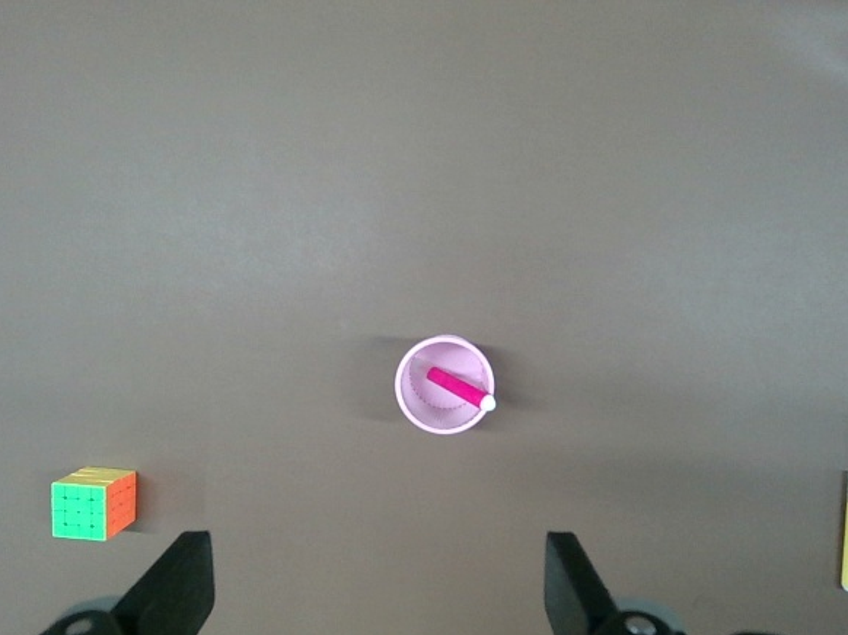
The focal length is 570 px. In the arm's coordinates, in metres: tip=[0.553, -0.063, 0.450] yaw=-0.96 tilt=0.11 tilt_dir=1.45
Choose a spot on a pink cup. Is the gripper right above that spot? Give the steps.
Pink cup: pixel (437, 411)
Where the gripper would land: (439, 406)
Error right in the picture ≈ -0.001 m
Error up in the picture ≈ -0.004 m
Picture right, in the arm's axes = (cos(yaw), sin(yaw)) = (cos(-0.96), sin(-0.96)) = (0.574, -0.819)
Picture up, in the arm's axes = (-sin(yaw), cos(yaw)) = (0.819, 0.574)
Move = error right × picture right + error up × picture up = -0.001 × (0.574, -0.819) + (-0.004) × (0.819, 0.574) = (-0.004, -0.001) m
New position = tip + move = (0.553, -0.063) + (-0.004, -0.001) = (0.549, -0.064) m
Distance to move = √((-0.004)² + (-0.001)²) = 0.004 m
Lined up (within 0.02 m)? 0.004 < 0.02, so yes
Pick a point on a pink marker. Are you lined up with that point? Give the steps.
Pink marker: pixel (458, 386)
Where the gripper would land: (439, 406)
Error right in the picture ≈ 0.021 m
Error up in the picture ≈ 0.026 m
Picture right, in the arm's axes = (cos(yaw), sin(yaw)) = (cos(-0.96), sin(-0.96)) = (0.574, -0.819)
Picture up, in the arm's axes = (-sin(yaw), cos(yaw)) = (0.819, 0.574)
Move = error right × picture right + error up × picture up = 0.021 × (0.574, -0.819) + 0.026 × (0.819, 0.574) = (0.033, -0.002) m
New position = tip + move = (0.553, -0.063) + (0.033, -0.002) = (0.586, -0.065) m
Distance to move = √(0.033² + (-0.002)²) = 0.033 m
Lined up (within 0.02 m)? 0.033 ≥ 0.02, so no
